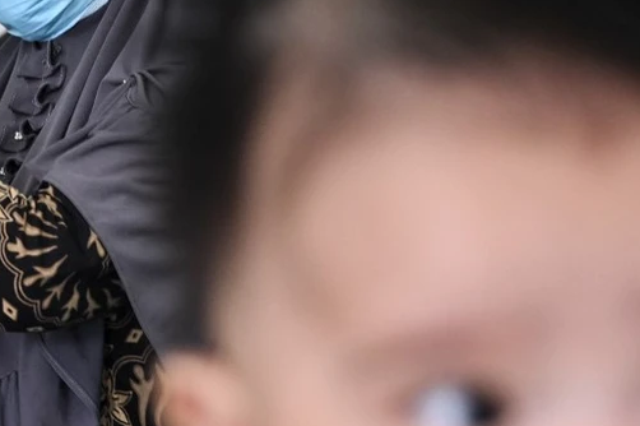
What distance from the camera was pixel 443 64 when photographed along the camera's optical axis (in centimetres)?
46

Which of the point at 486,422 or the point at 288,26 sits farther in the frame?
the point at 288,26

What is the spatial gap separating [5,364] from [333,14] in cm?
88

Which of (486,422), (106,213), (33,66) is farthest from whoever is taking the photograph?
(33,66)

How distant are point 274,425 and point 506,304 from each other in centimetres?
11

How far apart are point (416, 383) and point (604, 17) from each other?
13 centimetres

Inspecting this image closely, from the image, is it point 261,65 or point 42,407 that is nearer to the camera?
point 261,65

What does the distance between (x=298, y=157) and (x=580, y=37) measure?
0.33 ft

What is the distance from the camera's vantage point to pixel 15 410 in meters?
1.25

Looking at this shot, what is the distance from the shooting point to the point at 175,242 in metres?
0.55

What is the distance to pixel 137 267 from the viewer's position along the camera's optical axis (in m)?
1.19

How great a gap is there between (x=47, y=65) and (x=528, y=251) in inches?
43.8

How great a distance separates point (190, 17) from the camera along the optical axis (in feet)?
1.81

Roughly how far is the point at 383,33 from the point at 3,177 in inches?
36.7

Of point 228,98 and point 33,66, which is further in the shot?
point 33,66

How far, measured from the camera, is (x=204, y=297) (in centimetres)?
53

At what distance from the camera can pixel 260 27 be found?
511 millimetres

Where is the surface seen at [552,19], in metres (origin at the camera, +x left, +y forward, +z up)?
(-0.07, 0.46, 0.06)

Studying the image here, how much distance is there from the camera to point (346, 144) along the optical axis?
0.47 m

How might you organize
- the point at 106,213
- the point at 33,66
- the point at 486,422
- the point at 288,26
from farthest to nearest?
the point at 33,66 → the point at 106,213 → the point at 288,26 → the point at 486,422

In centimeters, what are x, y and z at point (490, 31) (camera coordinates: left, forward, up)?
(-6, 46, 6)

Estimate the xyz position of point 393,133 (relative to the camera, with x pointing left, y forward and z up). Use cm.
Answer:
(-2, 46, 3)

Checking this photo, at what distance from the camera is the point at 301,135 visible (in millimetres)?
478
